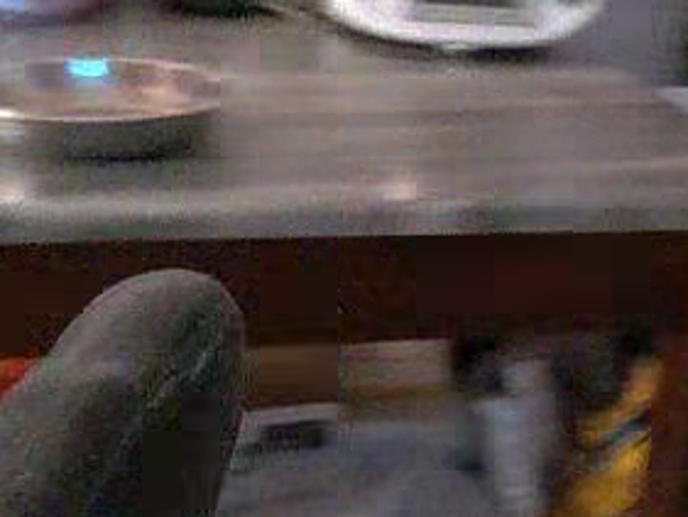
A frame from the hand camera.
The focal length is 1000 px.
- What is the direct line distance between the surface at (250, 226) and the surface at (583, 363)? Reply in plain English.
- Roughly 27.5 in in a straight line.
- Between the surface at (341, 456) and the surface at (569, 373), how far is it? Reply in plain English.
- About 10.9 in, straight-line.
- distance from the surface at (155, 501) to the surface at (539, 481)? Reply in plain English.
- Around 39.0 in.
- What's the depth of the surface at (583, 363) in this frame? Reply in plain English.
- The surface at (583, 363) sits about 42.7 in away.
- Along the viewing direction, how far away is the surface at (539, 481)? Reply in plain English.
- Roughly 40.2 in.
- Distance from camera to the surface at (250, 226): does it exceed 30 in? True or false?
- false
